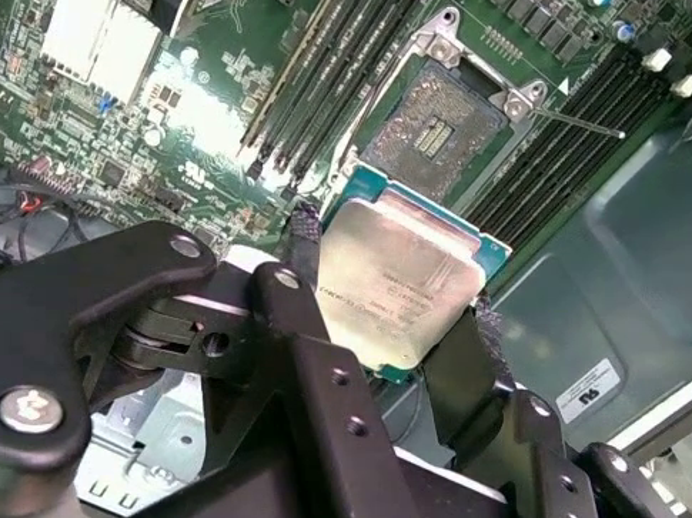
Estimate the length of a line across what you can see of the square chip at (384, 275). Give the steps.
Real size: about 4.2 cm
Opposite edges: (322, 238), (457, 319)
Size in pixels = sqrt((457 - 322)^2 + (319 - 238)^2) = 157 px
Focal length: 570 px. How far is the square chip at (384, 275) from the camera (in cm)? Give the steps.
Distance = focal length * real size / size in pixels = 570 * 4.2 / 157 = 15.2 cm
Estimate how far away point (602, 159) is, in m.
0.289
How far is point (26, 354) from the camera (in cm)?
6.7
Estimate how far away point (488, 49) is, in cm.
26.5
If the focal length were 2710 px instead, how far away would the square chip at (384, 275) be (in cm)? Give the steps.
Distance = focal length * real size / size in pixels = 2710 * 4.2 / 157 = 72.5 cm
